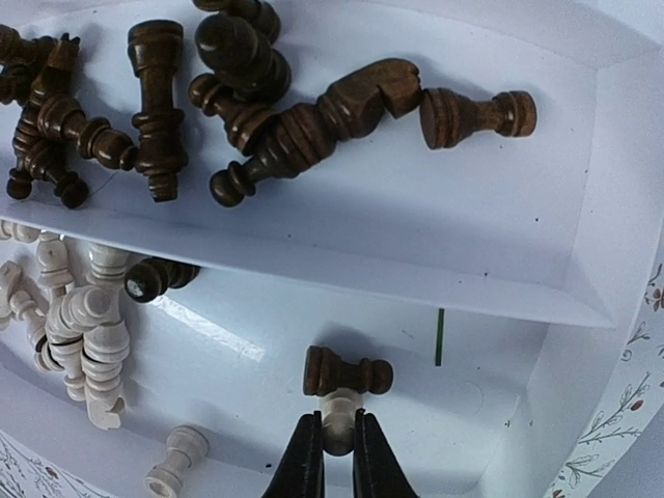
What depth would a depth sensor at the camera report for the spot at (x=261, y=350)?
113 millimetres or so.
closer one? the spot at (x=498, y=457) / the spot at (x=101, y=127)
That would be the spot at (x=101, y=127).
The spot at (x=441, y=99) is how far from the camera?
Approximately 80 millimetres.
What's the depth of the spot at (x=618, y=93) in this frame?
77 millimetres from the camera.
For this image, determine the depth of the spot at (x=116, y=94).
The spot at (x=116, y=94) sits about 99 millimetres away.
